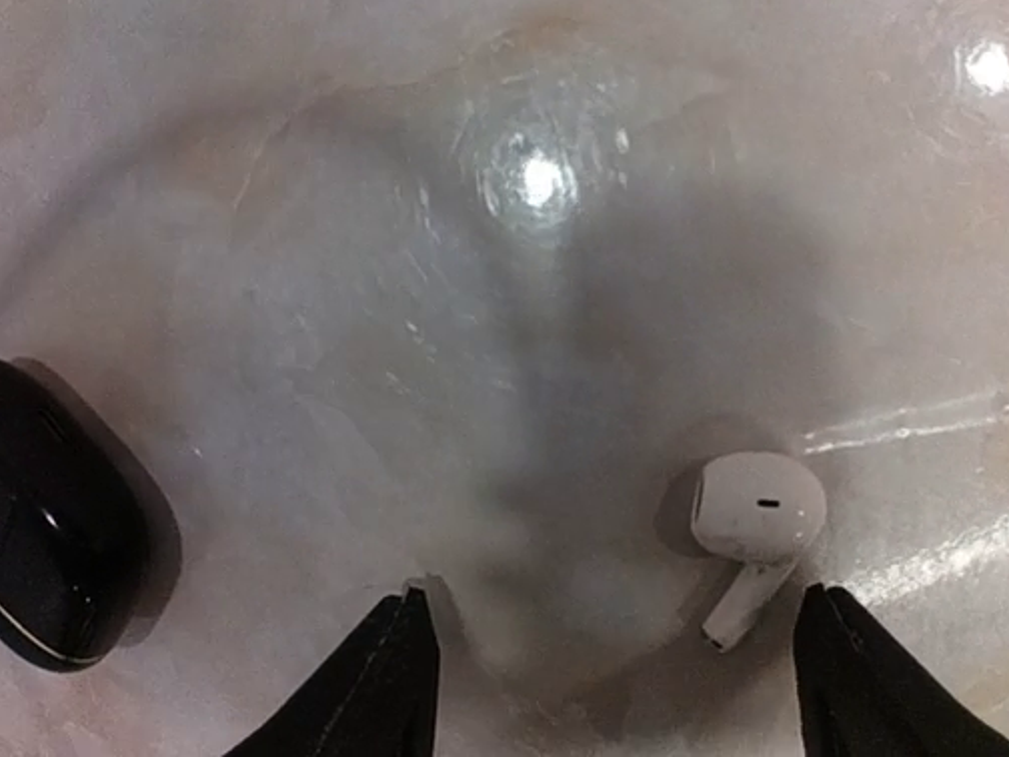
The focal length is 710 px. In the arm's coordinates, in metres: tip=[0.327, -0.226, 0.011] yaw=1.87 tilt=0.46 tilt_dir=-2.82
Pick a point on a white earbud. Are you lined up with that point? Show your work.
White earbud: pixel (759, 501)
Going straight down, the gripper lands at: (613, 613)
Gap right in the image: about 0.021 m
Gap up in the image: about 0.020 m
Image right, in the arm's axes = (cos(yaw), sin(yaw)) = (cos(1.87), sin(1.87)) = (-0.295, 0.956)
Image up, in the arm's axes = (-sin(yaw), cos(yaw)) = (-0.956, -0.295)
Move = gap right * image right + gap up * image up = 0.021 * (-0.295, 0.956) + 0.020 * (-0.956, -0.295) = (-0.025, 0.014) m
New position = tip + move = (0.327, -0.226) + (-0.025, 0.014) = (0.302, -0.212) m
Distance to move = sqrt((-0.025)^2 + 0.014^2) = 0.029 m
Lined up (within 0.02 m)? 0.029 >= 0.02, so no
